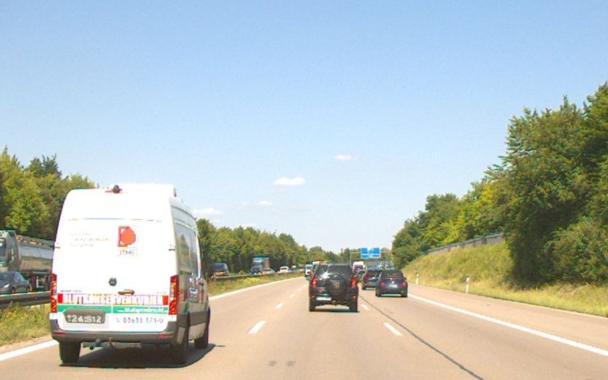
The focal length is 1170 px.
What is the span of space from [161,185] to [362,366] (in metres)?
4.19

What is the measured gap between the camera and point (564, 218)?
66434 millimetres

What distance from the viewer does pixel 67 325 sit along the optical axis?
16075mm

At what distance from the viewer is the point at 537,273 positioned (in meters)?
72.6

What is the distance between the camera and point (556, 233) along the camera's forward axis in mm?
61739

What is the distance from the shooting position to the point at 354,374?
16754 millimetres

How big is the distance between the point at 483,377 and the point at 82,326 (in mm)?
5709

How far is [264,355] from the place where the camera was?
2019 cm

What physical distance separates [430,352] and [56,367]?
24.9ft

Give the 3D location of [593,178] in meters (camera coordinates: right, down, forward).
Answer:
(16.01, -0.61, 64.26)

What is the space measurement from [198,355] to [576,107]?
49998 millimetres

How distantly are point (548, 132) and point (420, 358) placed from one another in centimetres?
4840

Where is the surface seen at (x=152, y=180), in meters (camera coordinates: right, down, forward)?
(-2.39, -0.13, 18.63)

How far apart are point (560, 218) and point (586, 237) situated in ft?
25.6

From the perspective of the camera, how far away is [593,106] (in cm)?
6251

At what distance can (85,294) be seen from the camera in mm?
16129

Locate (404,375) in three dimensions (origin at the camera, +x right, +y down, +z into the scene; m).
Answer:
(1.45, 2.55, 16.71)

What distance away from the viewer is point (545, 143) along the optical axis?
70.2 metres
